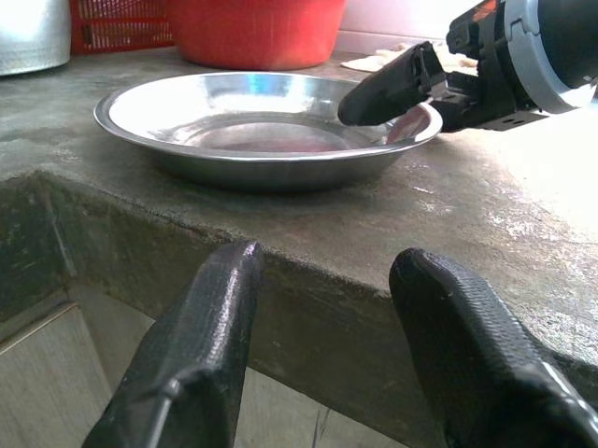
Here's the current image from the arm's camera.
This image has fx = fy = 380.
[INFO] the spot at [116, 253] minus the spot at [561, 297] depth: 0.07 meters.
[INFO] the spot at [426, 395] depth from viewpoint: 0.08 meters.
[INFO] the spot at [253, 249] depth value: 0.09 meters.
[INFO] farther object (the spot at [296, 160] | the spot at [206, 264]): The spot at [296, 160].
[INFO] the spot at [349, 140] z-depth: 0.25 meters.
[INFO] the spot at [561, 297] distance from the spot at [426, 395]: 0.08 meters.
